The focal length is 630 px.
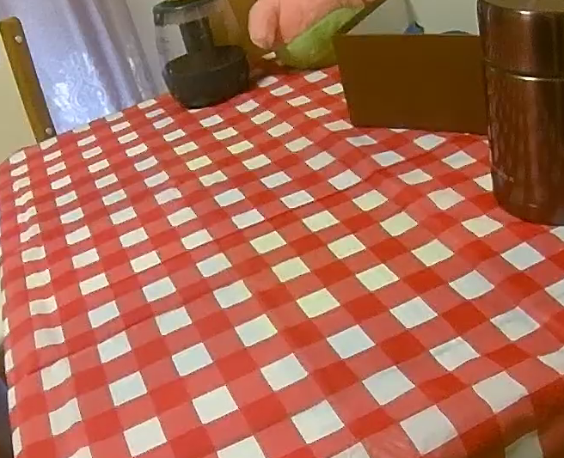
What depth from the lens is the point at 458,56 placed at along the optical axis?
0.637 metres

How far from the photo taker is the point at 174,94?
0.936 meters

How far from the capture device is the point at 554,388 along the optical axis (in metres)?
0.381

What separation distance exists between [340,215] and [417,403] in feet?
0.821

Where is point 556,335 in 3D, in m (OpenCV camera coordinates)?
(0.195, 0.069, 0.423)

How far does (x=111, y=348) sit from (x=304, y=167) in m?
0.303

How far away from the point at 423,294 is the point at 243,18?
653 millimetres

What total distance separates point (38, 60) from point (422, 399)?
162.8 cm

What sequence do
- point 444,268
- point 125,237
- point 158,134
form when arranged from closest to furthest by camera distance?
1. point 444,268
2. point 125,237
3. point 158,134

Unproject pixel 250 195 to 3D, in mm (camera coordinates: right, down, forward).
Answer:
(-33, -36, 683)

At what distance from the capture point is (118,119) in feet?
3.169

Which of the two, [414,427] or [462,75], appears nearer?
[414,427]

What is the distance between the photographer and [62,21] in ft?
5.454

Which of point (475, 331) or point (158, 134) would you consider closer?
point (475, 331)

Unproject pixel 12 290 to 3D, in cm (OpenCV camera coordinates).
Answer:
(-28.2, 5.4, 63.3)

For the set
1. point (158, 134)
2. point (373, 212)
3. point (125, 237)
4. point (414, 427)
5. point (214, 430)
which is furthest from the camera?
point (158, 134)

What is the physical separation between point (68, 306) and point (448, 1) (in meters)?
0.638

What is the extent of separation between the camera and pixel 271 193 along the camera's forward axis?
0.674 metres

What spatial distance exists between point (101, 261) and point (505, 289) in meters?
0.388

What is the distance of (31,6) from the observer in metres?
1.618

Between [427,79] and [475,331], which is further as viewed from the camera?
[427,79]

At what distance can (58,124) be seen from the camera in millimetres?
1797

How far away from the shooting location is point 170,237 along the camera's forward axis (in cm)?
64.6
